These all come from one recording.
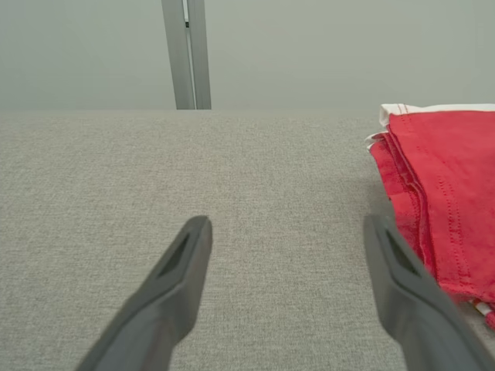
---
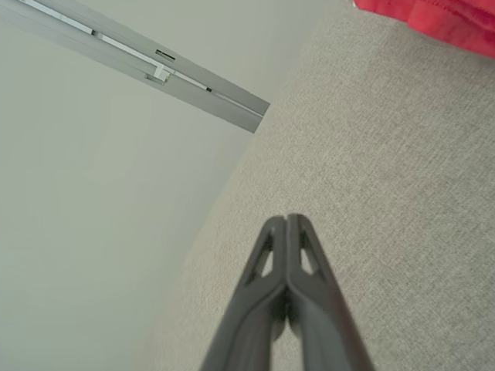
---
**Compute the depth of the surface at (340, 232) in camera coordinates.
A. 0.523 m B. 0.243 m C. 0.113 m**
B

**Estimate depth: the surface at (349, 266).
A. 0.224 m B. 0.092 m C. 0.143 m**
A

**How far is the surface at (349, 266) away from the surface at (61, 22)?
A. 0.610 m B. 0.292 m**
A

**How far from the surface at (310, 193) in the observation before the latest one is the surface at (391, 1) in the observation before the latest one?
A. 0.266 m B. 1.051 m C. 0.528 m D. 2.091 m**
C

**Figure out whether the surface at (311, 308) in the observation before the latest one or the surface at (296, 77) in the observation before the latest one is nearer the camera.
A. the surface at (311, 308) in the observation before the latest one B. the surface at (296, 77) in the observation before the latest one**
A

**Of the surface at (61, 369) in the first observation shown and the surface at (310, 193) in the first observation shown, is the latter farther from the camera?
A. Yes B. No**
A

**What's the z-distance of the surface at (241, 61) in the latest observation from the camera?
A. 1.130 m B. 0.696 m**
B

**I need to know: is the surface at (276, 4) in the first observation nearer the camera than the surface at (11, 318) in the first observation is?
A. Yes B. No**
B

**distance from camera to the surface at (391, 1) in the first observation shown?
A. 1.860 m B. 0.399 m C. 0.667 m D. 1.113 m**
C

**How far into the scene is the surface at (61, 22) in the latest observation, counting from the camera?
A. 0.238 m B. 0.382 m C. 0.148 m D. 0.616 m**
D

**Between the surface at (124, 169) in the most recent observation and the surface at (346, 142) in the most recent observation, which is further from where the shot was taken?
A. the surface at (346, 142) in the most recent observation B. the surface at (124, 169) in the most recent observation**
B

